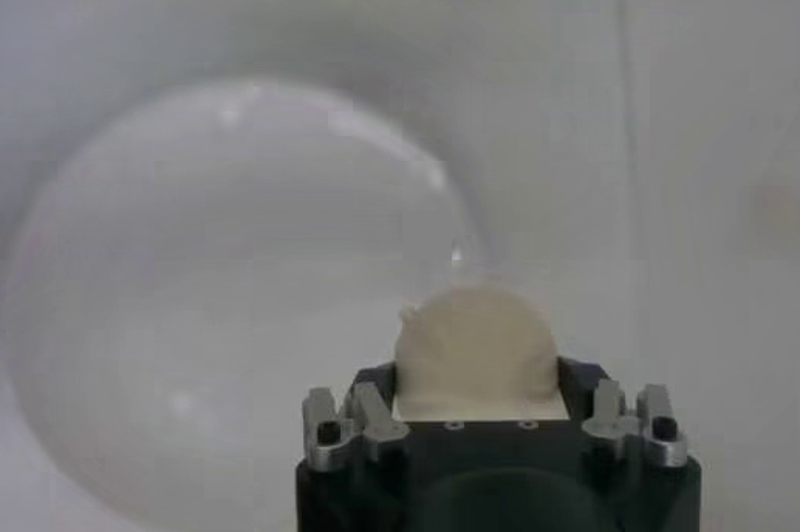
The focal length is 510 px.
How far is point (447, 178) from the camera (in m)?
0.408
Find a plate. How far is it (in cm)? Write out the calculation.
Location: (189, 274)
Edges: (85, 484), (341, 96)
Span in the image = √((341 − 85)² + (484 − 96)²) = 465 px
True span ≈ 30.6 cm
Depth = focal length × true span ÷ span in the image = 510 × 30.6 ÷ 465 = 33.6 cm
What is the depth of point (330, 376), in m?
0.376
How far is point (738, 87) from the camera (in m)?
0.425
